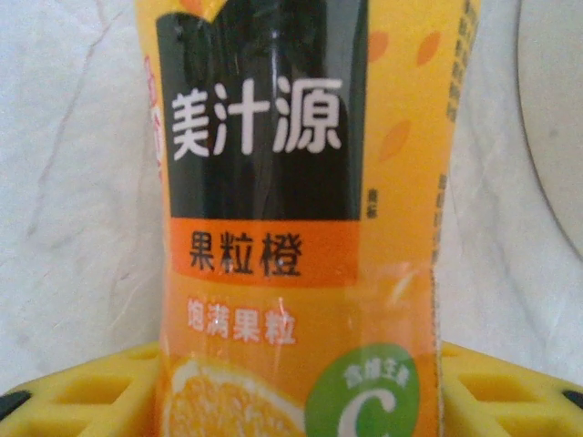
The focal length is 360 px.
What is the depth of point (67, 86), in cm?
9.4
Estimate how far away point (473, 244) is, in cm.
12.6
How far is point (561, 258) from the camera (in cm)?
13.6
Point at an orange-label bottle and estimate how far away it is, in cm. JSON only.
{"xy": [304, 113], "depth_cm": 5.2}
